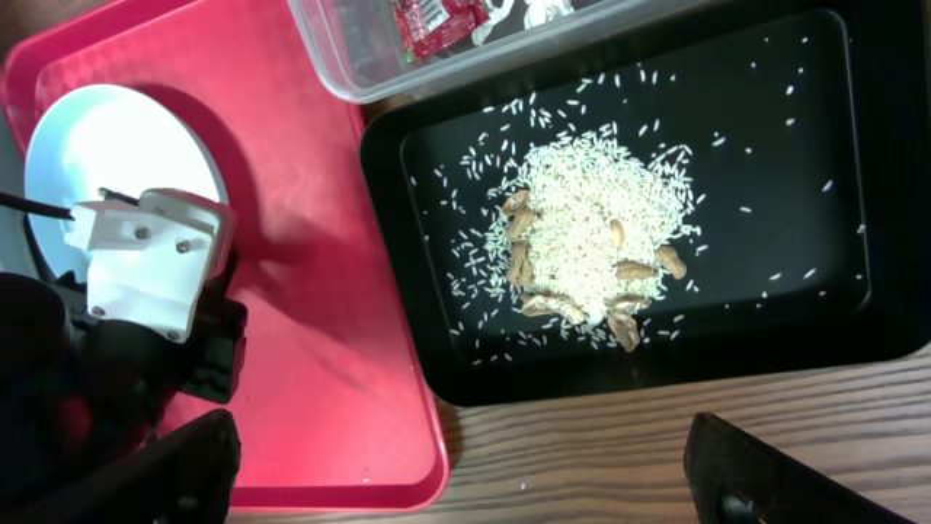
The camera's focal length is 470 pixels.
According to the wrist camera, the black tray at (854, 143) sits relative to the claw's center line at 2.6 cm up.
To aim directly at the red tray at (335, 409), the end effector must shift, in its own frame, down.
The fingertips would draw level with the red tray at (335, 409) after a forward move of 21.9 cm.
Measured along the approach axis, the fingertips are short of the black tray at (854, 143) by 17.7 cm.
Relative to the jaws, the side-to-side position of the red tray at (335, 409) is 10.1 cm left.
